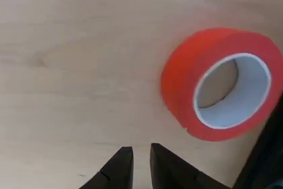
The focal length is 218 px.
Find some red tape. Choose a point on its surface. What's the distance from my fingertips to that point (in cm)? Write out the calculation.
Where the fingertips would meet: pixel (140, 152), depth ~ 10.9 cm
Red tape: pixel (223, 83), depth ~ 14.4 cm
Ahead = object depth - fingertip depth = 14.4 - 10.9 = 3.5 cm
Right of the fingertips ~ 5.9 cm
Down from the fingertips ~ -4.0 cm
Distance = sqrt(ahead**2 + right**2 + down**2) = sqrt(3.5**2 + 5.9**2 + (-4.0)**2) = 7.9 cm
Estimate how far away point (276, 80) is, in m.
0.13
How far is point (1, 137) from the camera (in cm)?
13.6
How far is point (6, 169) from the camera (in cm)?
14.6
